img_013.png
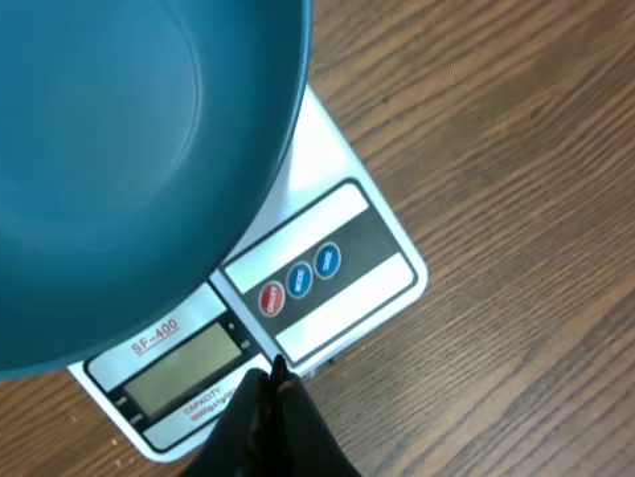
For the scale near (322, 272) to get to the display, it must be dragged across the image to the left.
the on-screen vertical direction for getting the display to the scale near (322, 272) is up
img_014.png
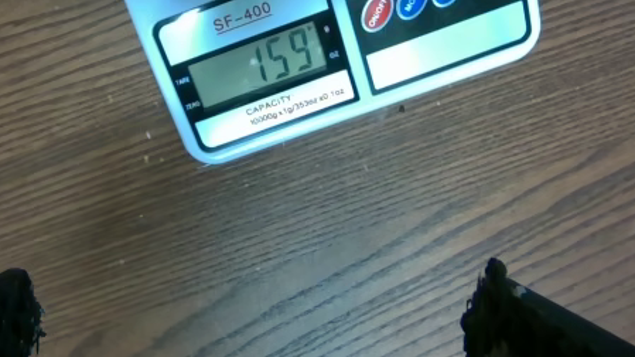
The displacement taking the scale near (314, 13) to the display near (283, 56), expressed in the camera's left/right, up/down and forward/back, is 1.2 cm left, 1.6 cm down and 0.4 cm forward.
